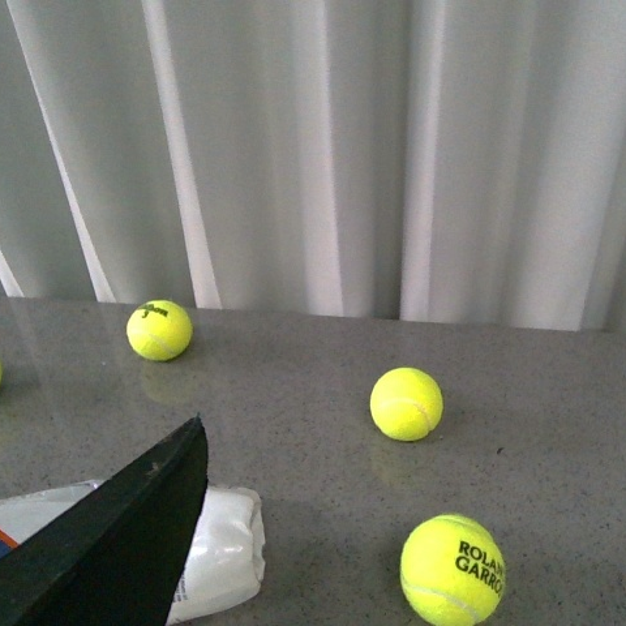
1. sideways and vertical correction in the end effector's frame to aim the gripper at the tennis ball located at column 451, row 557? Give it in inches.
Shift 1.6in right and 8.2in down.
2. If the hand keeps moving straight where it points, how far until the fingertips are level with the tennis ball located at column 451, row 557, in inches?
The tennis ball located at column 451, row 557 is 4.8in ahead.
